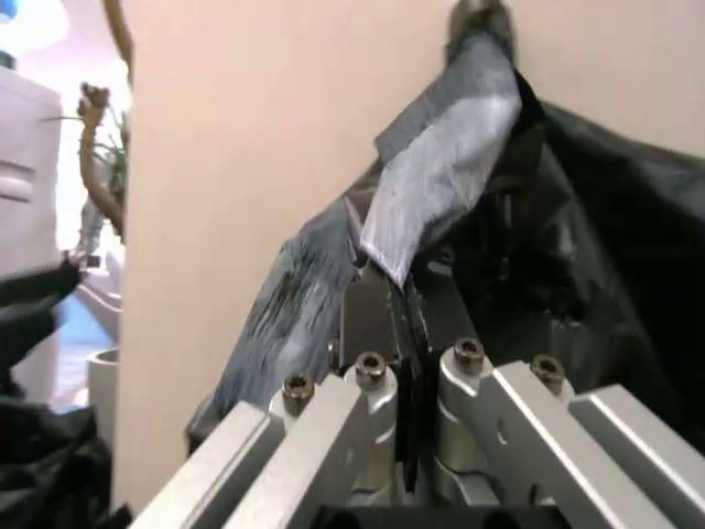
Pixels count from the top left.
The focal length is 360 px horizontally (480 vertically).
In this picture, how far from the camera is the spot at pixel (187, 400)? [m] Roughly is fine.
0.49 m
Between the spot at pixel (190, 189) and the spot at pixel (552, 66), which is further from where the shot was taken?
The spot at pixel (190, 189)
Please give distance of the spot at pixel (176, 396) from the spot at pixel (206, 140). [m] Roughly is fine.
0.27 m
Estimate, in the real 3D scene, the distance from the spot at pixel (187, 400) to the spot at pixel (552, 66). [m] Roughly is fine.
0.51 m
How far are the spot at pixel (101, 489) and the spot at pixel (132, 467) from each other? [m] Roughly is fine.
0.15 m
The spot at pixel (206, 140) is how far from the camera? [m] Roughly is fine.
0.49 m
